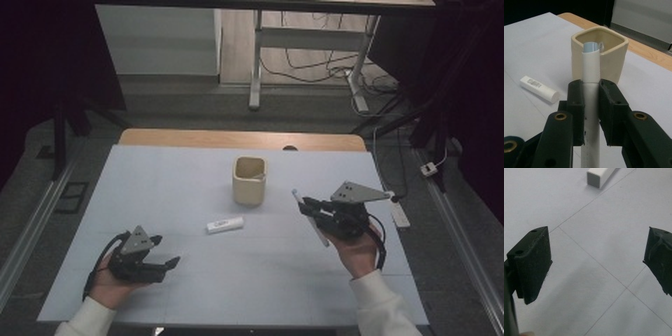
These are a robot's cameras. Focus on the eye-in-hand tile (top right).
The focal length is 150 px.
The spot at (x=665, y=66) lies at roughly 42.7 cm from the camera.
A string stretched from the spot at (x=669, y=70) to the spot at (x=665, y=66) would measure 1.5 cm.
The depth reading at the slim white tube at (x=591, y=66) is 9.2 cm.
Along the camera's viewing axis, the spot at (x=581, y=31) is 27.9 cm out.
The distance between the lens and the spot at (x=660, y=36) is 162.9 cm.
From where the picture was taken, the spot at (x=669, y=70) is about 41.8 cm away.
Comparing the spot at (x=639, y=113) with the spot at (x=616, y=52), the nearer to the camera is the spot at (x=639, y=113).
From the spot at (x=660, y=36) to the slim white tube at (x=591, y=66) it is 177.6 cm.
